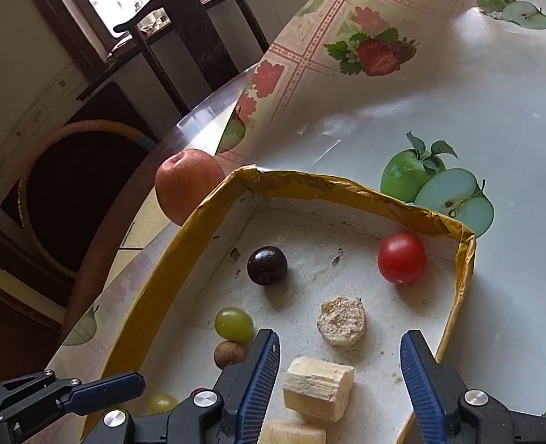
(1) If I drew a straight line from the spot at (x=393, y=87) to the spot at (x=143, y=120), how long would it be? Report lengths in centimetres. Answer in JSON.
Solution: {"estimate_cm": 112.1}
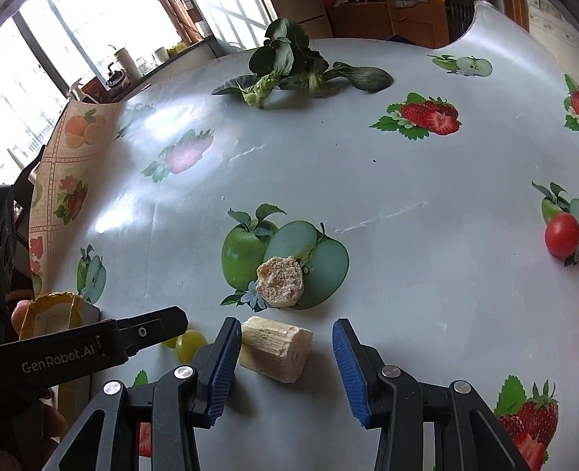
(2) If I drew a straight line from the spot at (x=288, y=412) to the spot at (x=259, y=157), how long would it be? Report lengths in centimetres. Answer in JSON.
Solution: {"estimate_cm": 19.9}
